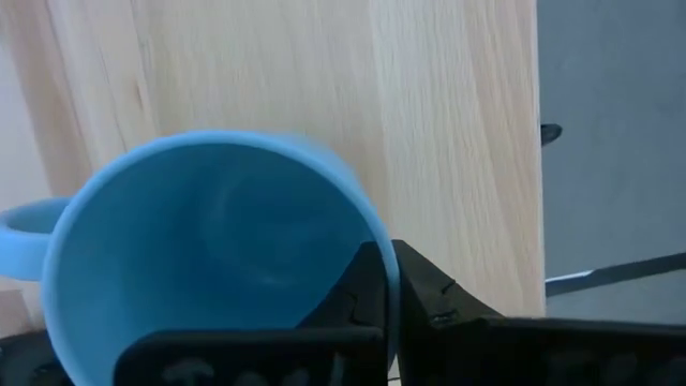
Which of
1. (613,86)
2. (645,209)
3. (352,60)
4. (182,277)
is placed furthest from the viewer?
(645,209)

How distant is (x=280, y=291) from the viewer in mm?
152

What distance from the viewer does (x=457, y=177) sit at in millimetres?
182

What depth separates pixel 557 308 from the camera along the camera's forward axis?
1.378 metres

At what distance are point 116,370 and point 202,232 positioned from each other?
0.360 feet

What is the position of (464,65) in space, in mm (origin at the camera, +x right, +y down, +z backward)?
(60, -65, -174)

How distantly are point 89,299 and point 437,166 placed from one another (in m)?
0.152

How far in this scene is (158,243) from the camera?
0.399 ft

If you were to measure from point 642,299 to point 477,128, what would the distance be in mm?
1776

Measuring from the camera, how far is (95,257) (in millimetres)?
97

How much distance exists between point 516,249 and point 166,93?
7.67 inches

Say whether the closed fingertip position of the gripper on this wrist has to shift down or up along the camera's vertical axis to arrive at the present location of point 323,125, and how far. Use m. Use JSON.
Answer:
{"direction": "up", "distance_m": 0.052}

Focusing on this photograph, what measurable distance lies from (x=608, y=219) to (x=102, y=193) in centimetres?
167.1

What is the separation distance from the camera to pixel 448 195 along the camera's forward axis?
18.3 cm

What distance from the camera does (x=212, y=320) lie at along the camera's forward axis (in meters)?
0.131

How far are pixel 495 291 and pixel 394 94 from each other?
0.122m

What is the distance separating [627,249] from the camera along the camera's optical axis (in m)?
1.383

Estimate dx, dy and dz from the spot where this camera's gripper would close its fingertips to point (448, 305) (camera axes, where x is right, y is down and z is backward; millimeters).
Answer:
(9, 2, 44)

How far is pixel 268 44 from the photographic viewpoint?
0.525 ft

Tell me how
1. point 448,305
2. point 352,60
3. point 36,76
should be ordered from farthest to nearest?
point 36,76 → point 352,60 → point 448,305

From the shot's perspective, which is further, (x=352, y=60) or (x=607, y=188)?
(x=607, y=188)

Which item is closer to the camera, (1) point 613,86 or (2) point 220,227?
(2) point 220,227

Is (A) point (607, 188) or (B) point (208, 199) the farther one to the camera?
(A) point (607, 188)

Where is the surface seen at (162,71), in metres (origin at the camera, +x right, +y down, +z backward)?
(-0.082, -0.056, -0.155)

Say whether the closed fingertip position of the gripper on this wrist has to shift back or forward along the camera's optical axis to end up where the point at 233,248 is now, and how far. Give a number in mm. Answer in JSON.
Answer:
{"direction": "forward", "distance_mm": 41}

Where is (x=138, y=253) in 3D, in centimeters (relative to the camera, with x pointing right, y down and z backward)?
(-6.8, 1.9, -11.4)

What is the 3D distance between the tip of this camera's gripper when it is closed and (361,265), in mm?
24
